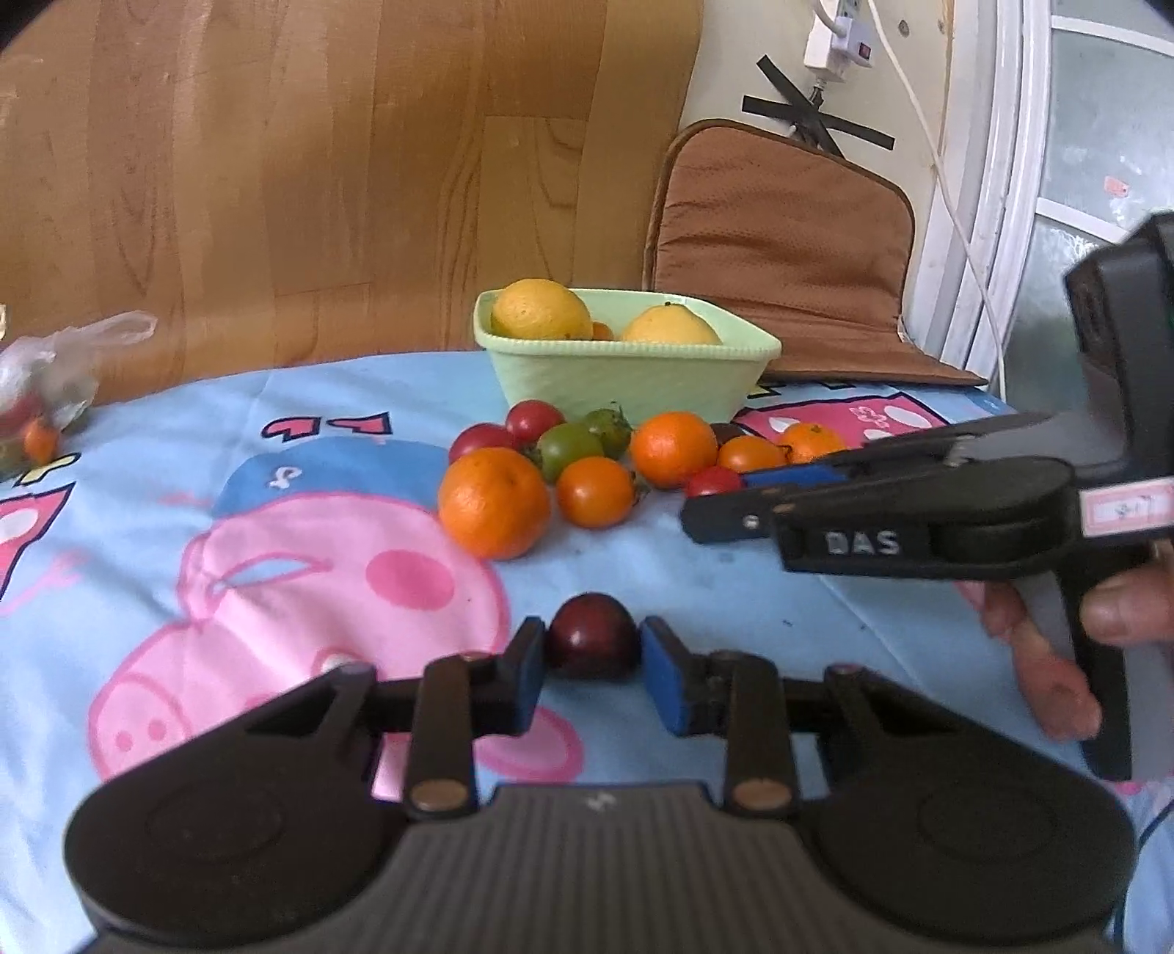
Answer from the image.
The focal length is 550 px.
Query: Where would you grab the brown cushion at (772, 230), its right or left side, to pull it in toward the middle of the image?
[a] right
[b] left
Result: [b] left
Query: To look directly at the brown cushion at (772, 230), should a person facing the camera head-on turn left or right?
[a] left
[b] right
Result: [a] left
